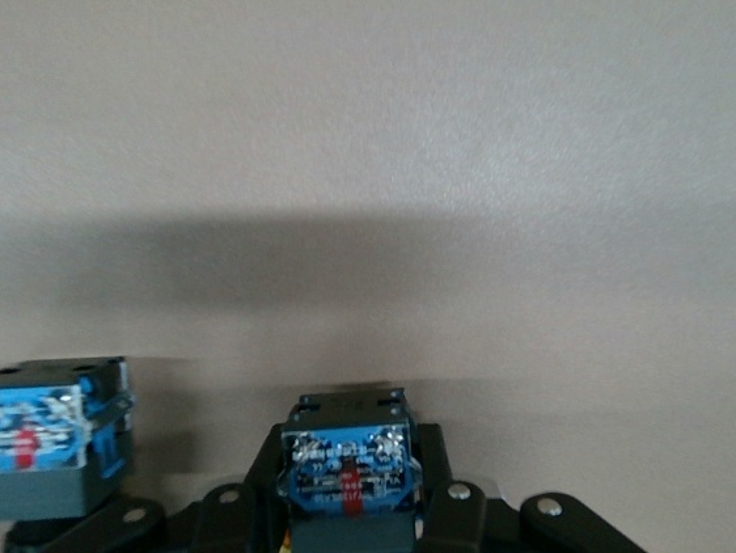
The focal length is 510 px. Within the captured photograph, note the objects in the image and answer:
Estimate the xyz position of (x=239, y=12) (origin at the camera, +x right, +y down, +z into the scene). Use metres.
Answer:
(-0.038, -0.079, 0.150)

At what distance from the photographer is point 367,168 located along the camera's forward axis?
0.155m

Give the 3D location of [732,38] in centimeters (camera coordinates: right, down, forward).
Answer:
(11.1, -7.2, 14.6)

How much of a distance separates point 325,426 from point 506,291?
2.72 inches

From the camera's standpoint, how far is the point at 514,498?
0.553 ft

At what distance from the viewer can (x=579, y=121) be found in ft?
0.496

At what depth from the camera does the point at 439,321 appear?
0.161m

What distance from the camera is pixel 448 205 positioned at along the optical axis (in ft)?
0.512

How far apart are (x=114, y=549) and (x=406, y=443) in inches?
2.71

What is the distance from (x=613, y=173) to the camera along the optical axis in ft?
0.502

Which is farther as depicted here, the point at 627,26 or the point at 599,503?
the point at 599,503

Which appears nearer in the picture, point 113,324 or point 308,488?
point 308,488

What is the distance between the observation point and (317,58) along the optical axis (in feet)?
0.496

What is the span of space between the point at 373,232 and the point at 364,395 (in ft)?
0.164

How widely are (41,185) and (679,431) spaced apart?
219 millimetres

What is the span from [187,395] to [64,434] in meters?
0.035

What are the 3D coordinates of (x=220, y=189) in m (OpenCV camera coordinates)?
(-0.045, -0.027, 0.158)

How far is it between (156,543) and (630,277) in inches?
5.81

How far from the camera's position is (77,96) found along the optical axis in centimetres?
15.5

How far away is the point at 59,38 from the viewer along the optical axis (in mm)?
153

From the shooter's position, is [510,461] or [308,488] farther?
[510,461]
